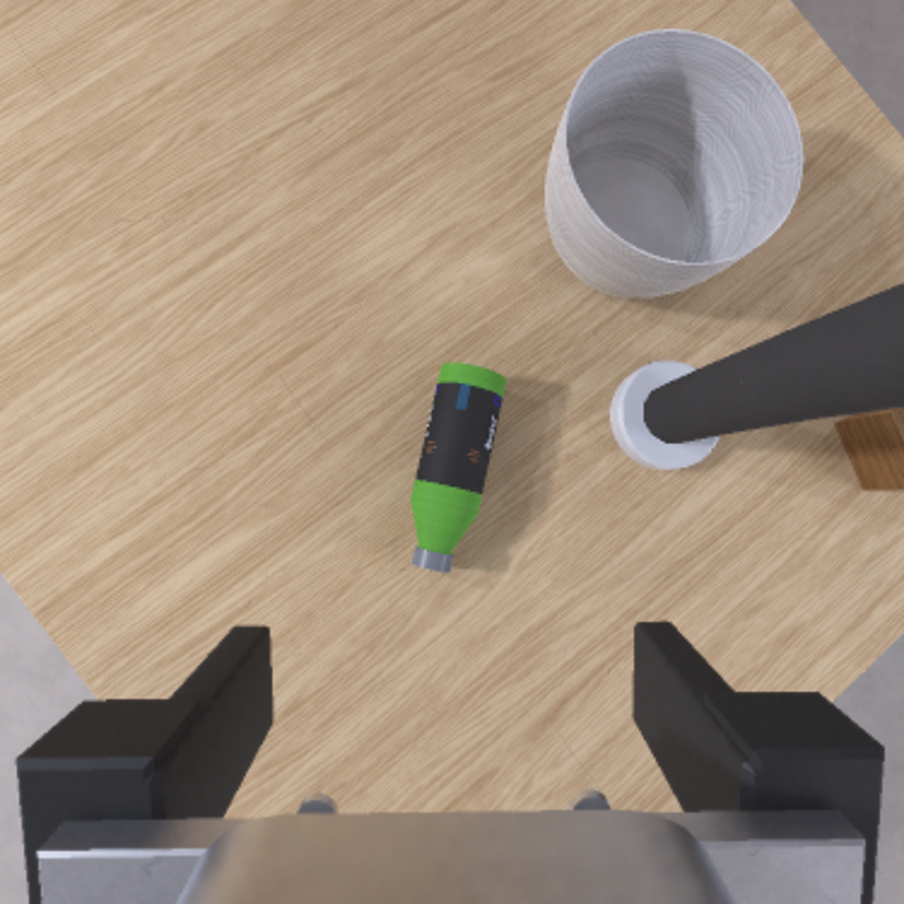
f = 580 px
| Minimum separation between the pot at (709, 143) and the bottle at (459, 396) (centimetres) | 10 cm |
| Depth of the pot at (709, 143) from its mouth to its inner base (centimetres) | 11 cm |
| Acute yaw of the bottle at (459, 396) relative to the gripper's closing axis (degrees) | 77° |
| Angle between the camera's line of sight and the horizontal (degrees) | 83° |
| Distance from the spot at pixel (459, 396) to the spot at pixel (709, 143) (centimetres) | 29 cm |
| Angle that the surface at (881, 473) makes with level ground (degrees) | 90° |
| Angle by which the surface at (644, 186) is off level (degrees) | 0° |
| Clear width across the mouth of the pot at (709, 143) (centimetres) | 16 cm |
